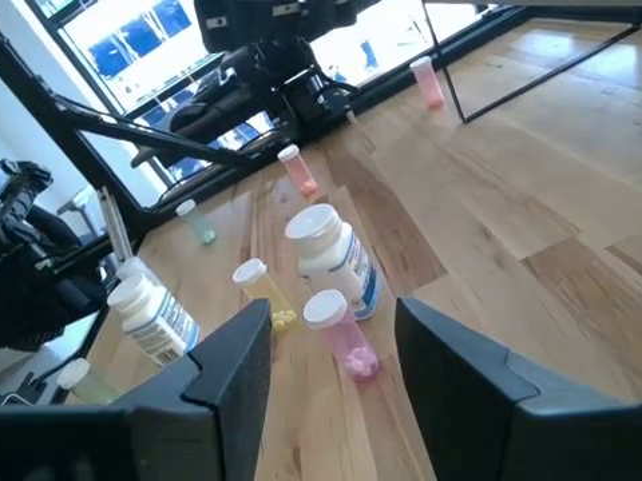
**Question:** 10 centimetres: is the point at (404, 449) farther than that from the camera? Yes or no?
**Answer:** yes

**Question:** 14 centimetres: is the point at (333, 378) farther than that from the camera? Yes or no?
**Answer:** yes

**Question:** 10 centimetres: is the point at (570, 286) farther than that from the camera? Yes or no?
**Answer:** yes

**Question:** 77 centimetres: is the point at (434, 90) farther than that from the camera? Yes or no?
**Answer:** no

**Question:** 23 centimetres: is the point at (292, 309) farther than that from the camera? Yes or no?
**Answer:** yes

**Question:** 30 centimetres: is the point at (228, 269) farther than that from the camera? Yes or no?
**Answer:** yes

